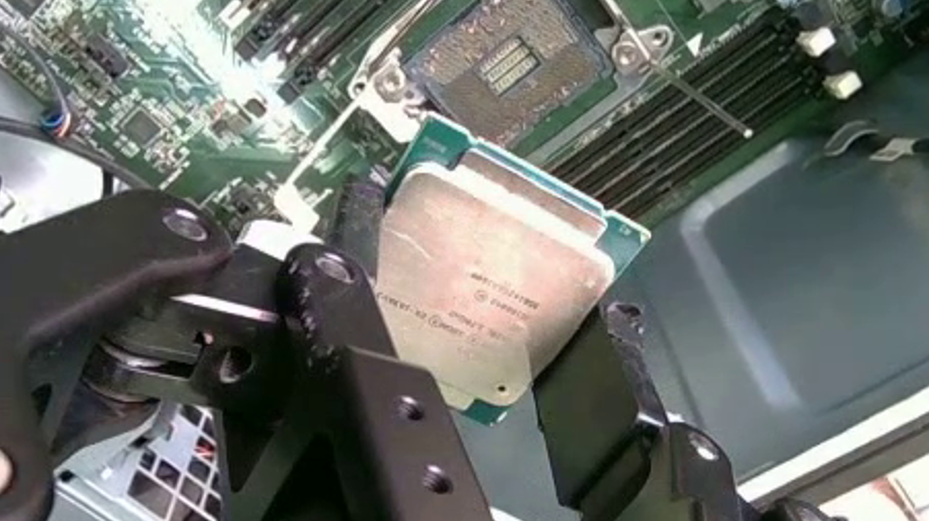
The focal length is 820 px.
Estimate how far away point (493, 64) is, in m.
0.295
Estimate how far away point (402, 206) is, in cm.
14.4
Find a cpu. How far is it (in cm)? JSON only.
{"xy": [491, 295], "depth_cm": 15.0}
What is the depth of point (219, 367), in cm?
11.2
